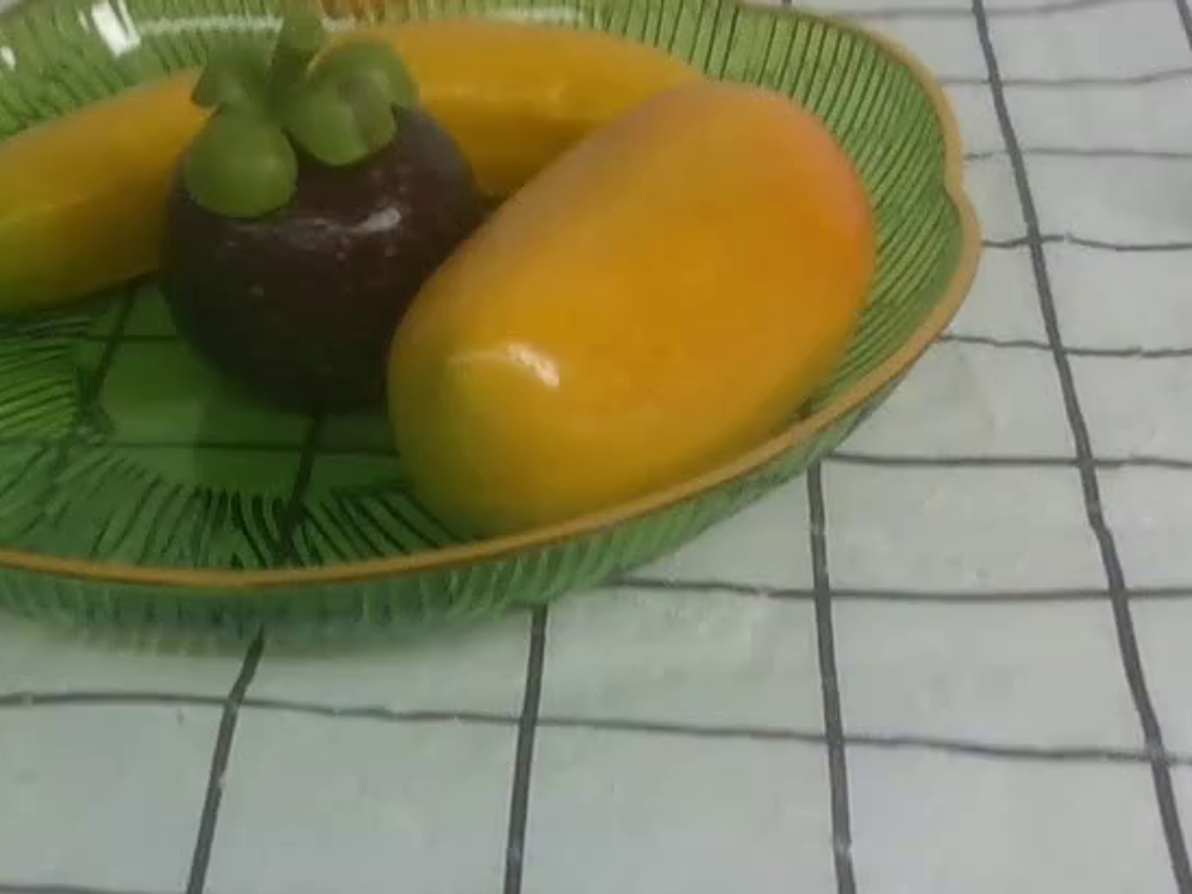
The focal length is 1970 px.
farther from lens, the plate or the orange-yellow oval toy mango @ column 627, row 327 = plate
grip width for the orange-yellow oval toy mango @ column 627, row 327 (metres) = 0.058
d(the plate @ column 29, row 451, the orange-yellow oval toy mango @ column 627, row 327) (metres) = 0.131
